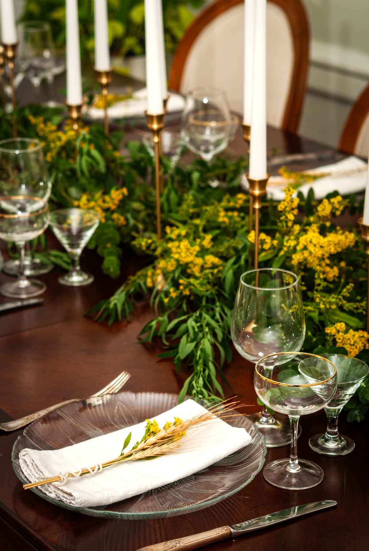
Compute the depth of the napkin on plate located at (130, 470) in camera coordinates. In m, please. About 1.29 m
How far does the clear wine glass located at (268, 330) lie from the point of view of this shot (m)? About 1.36 m
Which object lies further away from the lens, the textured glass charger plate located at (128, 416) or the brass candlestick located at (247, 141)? The brass candlestick
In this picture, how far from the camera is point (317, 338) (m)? About 1.47 m
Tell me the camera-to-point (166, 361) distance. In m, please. About 1.54 m
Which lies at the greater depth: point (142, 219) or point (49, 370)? Point (142, 219)
